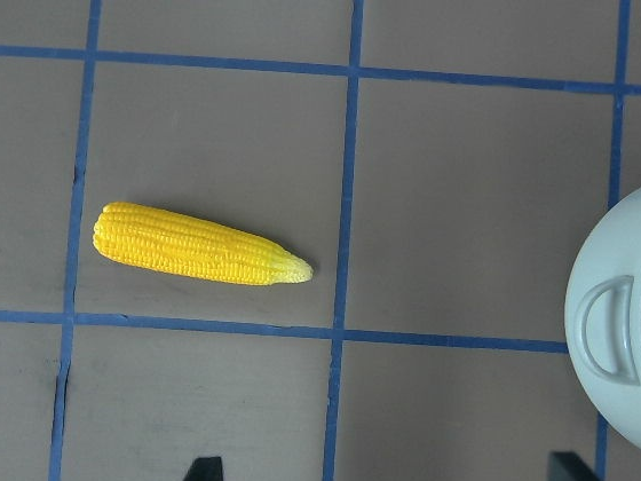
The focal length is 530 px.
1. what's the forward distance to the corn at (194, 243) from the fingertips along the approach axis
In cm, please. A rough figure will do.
28 centimeters along the approach axis.
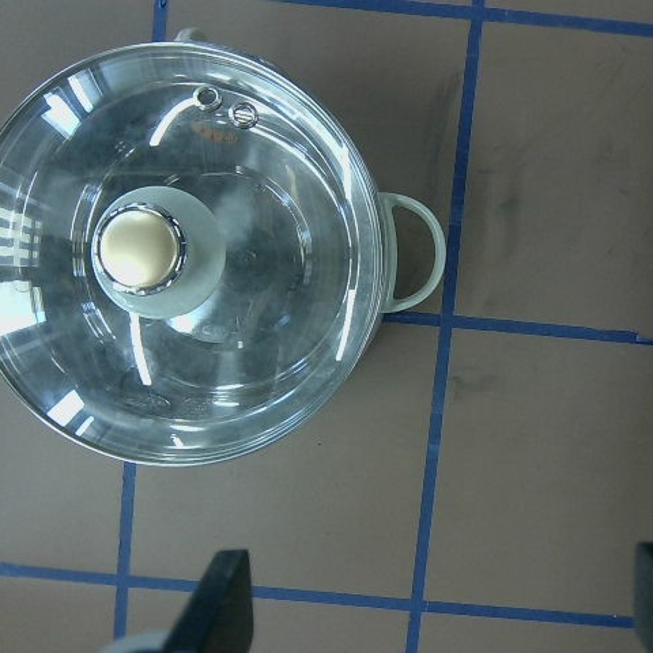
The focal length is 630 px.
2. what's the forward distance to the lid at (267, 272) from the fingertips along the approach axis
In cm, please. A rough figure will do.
26 centimeters along the approach axis.
